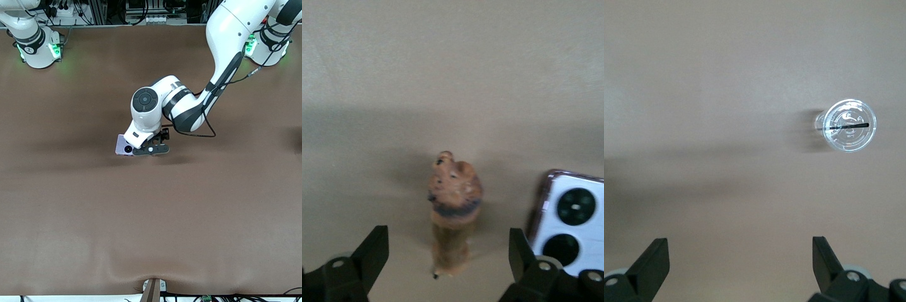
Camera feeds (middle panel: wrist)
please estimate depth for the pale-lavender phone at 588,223 18.4 cm
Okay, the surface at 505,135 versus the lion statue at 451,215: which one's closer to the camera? The lion statue at 451,215
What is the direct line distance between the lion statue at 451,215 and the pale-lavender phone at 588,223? 12.0 cm
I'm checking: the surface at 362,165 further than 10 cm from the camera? Yes
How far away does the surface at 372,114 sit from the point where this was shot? 19.7 cm
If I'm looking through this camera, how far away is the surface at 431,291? 22.7 cm
